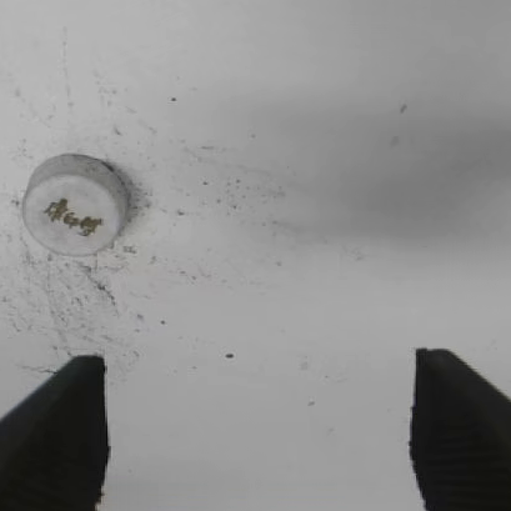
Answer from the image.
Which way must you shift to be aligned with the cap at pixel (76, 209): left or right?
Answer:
left
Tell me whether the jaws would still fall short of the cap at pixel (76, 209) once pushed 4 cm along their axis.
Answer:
yes
